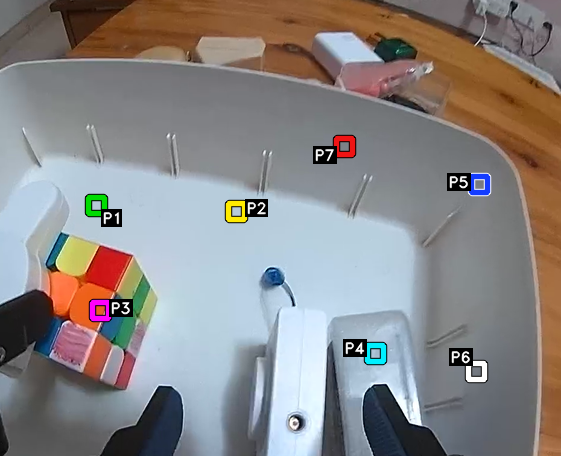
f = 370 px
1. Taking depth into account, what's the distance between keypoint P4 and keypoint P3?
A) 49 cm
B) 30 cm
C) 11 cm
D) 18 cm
C) 11 cm
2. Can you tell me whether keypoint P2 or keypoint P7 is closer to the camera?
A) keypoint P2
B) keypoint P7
B) keypoint P7
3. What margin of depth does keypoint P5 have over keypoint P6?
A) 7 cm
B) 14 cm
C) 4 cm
C) 4 cm
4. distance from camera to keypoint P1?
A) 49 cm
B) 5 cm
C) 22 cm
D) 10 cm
C) 22 cm
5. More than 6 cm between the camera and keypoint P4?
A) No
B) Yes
B) Yes
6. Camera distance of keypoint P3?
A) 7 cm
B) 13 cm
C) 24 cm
B) 13 cm
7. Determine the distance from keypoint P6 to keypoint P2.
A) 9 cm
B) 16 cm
B) 16 cm
